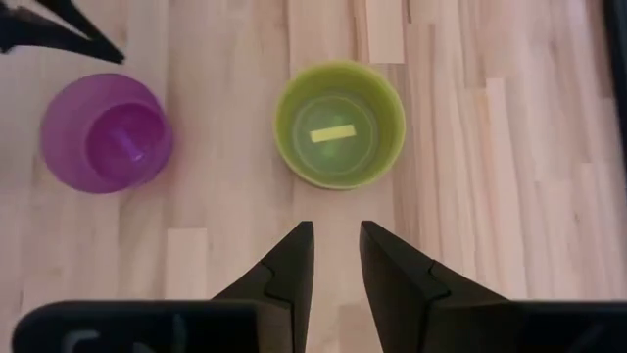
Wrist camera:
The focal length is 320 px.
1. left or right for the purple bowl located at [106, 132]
Pretty sure it's left.
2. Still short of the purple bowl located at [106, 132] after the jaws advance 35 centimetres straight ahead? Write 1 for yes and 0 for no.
0
